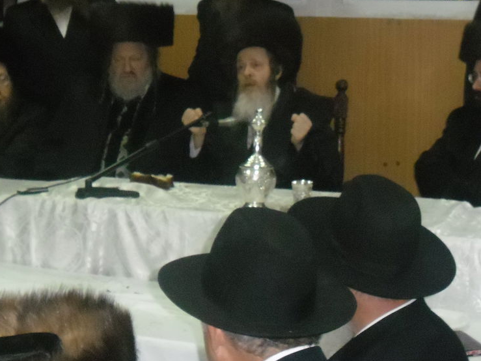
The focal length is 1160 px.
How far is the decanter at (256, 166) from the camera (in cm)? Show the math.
Edge pixels: (261, 109), (248, 206)
True size ≈ 34.9 cm
Size in the image = sqrt((261 - 248)^2 + (206 - 109)^2) = 98 px
Depth = focal length * true size / size in the image = 1160 * 34.9 / 98 = 413.1 cm
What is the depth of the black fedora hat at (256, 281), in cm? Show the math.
Edge pixels: (163, 292), (353, 294)
True size ≈ 33.2 cm
Size in the image = sqrt((353 - 163)^2 + (294 - 292)^2) = 190 px
Depth = focal length * true size / size in the image = 1160 * 33.2 / 190 = 202.7 cm
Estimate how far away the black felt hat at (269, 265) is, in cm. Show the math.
Edge pixels: (161, 290), (349, 290)
True size ≈ 33.0 cm
Size in the image = 349 - 161 = 188 px
Depth = focal length * true size / size in the image = 1160 * 33.0 / 188 = 203.6 cm
